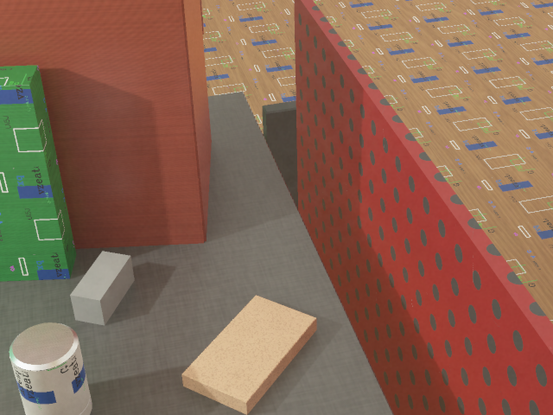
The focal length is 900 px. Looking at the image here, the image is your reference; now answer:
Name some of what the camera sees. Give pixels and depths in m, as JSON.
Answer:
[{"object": "can", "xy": [50, 371], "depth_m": 0.951}, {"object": "box", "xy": [250, 354], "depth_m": 1.077}]

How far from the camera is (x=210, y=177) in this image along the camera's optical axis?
56.58 inches

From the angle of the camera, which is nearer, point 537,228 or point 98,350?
point 98,350

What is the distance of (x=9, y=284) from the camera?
1.23m

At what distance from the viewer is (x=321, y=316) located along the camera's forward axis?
115.9 centimetres

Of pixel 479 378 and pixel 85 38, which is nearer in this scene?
pixel 479 378

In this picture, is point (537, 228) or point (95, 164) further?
point (537, 228)

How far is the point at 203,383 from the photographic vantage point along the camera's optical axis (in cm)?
104.0

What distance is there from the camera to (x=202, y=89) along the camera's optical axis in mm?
1362

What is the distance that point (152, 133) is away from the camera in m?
1.19

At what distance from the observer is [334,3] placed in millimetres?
4156

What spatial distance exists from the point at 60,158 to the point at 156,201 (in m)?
0.14

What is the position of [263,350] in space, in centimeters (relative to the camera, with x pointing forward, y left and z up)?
(108.1, 1.6, -17.2)

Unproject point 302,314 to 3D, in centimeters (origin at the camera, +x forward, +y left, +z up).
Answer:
(113.2, -3.3, -13.5)

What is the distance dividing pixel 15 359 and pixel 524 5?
3582 mm

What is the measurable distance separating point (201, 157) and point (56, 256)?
244 mm

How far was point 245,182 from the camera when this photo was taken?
142.2cm

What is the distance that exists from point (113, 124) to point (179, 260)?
217mm
